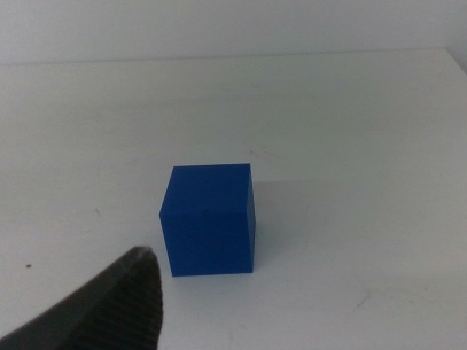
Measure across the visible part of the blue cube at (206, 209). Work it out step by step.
Actual size ≈ 6.8 cm
Endpoints: (205, 166), (210, 275)
Size in the image = √((210 − 205)² + (275 − 166)²) = 109 px
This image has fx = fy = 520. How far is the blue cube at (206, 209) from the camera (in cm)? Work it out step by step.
Depth = focal length × actual size ÷ size in the image = 520 × 6.8 ÷ 109 = 32.4 cm
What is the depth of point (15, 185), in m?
0.412
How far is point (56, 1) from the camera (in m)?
0.596
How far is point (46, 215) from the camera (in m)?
0.379
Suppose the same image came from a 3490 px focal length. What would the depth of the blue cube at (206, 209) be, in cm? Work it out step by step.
Depth = focal length × actual size ÷ size in the image = 3490 × 6.8 ÷ 109 = 217.7 cm
